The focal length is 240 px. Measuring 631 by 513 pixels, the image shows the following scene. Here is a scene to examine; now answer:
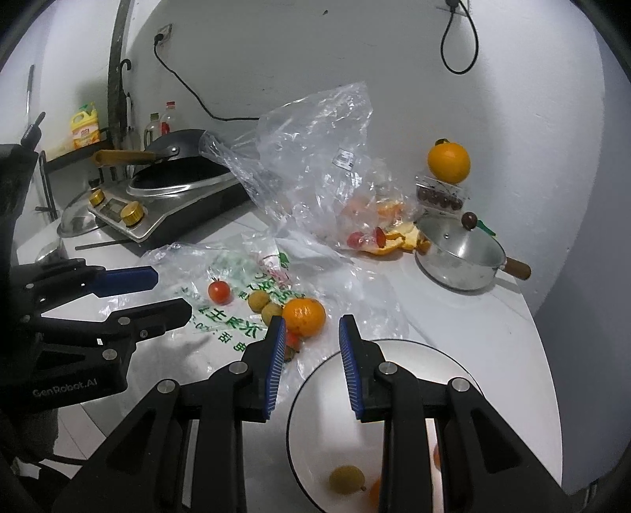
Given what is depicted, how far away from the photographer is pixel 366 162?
36.4 centimetres

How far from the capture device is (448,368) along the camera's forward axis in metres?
0.188

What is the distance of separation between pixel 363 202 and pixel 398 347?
235 millimetres

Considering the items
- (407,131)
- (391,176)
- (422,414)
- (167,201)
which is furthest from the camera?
(407,131)

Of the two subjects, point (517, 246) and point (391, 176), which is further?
point (517, 246)

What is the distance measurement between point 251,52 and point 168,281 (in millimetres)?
670

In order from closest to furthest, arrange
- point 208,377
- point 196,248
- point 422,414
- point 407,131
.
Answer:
1. point 422,414
2. point 208,377
3. point 196,248
4. point 407,131

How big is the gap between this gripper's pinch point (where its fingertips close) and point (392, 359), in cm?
12.3

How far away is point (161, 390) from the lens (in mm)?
60

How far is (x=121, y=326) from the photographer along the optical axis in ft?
0.282

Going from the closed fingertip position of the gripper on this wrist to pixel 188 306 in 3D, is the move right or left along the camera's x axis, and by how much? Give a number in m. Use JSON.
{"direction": "left", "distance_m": 0.080}

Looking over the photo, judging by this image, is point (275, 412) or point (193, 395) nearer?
point (193, 395)

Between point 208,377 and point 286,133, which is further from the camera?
point 286,133

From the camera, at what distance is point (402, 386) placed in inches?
2.68

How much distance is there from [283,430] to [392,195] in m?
0.423

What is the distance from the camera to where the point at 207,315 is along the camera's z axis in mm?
262

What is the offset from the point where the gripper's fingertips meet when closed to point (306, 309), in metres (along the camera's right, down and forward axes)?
(-0.007, 0.014, 0.106)

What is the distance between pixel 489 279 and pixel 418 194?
0.847ft

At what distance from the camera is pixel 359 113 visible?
329 millimetres

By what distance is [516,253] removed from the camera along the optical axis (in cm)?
53.0

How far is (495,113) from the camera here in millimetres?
389

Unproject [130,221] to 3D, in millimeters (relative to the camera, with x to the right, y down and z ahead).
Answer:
(-274, -54, 289)

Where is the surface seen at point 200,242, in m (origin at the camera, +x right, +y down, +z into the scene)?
(-0.196, -0.028, 0.397)

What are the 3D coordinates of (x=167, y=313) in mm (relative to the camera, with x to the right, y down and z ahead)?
(-86, 33, 124)

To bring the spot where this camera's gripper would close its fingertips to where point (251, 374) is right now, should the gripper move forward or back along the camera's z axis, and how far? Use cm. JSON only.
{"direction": "back", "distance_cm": 5.4}

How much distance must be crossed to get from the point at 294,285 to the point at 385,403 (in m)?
0.231
